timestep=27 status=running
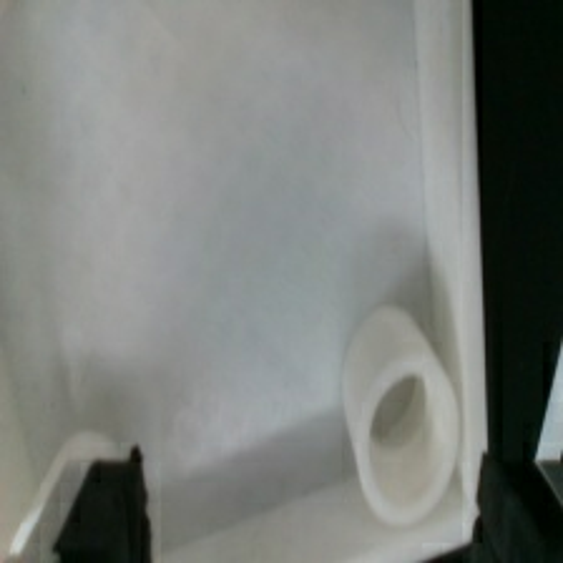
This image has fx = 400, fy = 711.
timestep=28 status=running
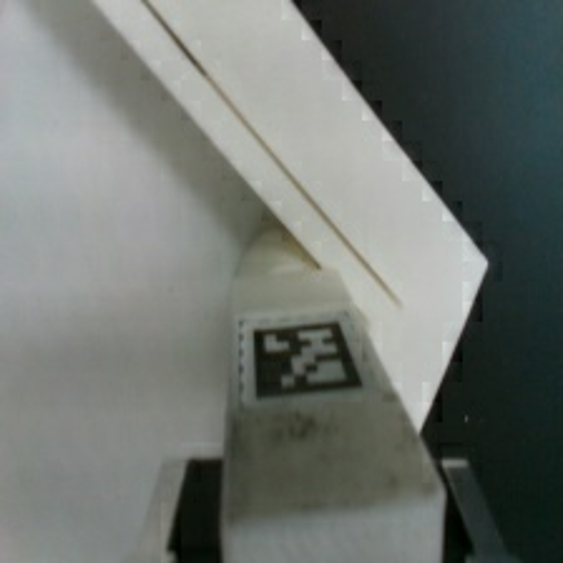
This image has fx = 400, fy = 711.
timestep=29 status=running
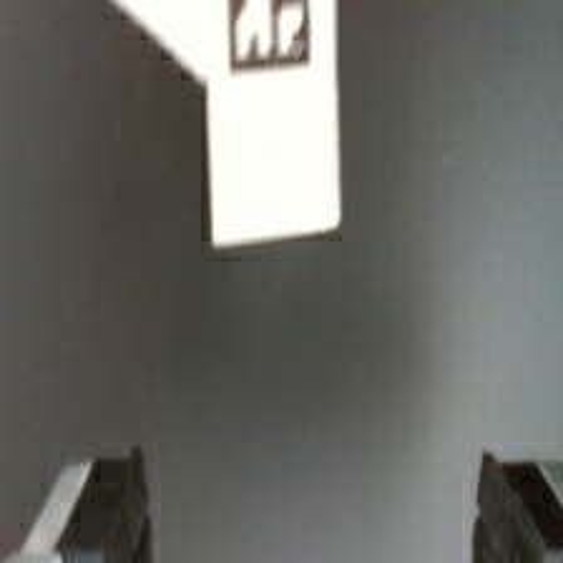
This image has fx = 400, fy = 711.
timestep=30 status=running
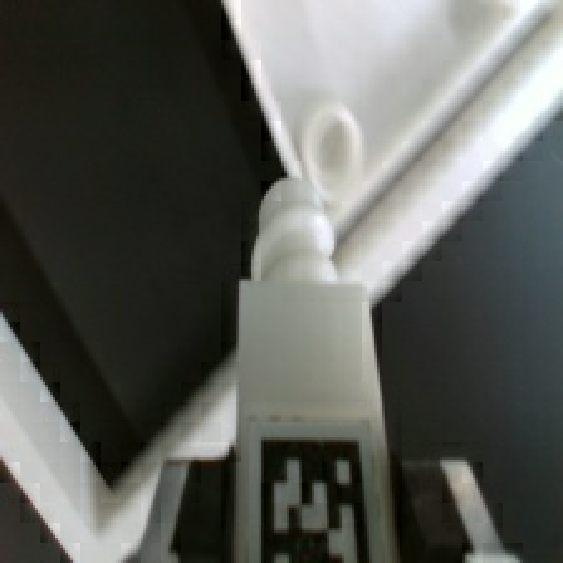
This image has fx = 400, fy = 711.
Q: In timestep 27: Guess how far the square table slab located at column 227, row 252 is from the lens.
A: About 14.4 cm
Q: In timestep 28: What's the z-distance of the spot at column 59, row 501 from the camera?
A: About 14.6 cm
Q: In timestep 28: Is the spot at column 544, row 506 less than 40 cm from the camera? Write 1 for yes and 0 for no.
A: 1
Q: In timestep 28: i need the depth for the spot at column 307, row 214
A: About 11.3 cm
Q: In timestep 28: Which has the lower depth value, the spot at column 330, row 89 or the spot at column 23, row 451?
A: The spot at column 330, row 89
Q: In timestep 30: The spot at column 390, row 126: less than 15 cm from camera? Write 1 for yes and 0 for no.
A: 0
